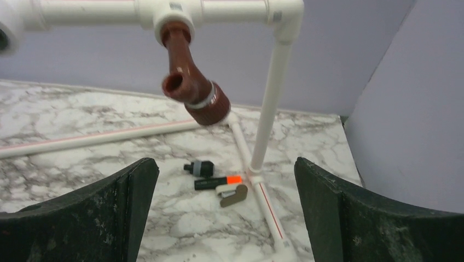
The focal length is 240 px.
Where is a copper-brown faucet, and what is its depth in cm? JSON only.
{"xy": [187, 87], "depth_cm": 15.1}
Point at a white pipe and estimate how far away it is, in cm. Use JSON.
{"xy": [63, 12], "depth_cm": 21.1}
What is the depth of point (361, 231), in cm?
7.1
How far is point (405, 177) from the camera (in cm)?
48.8
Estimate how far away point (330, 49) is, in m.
0.592
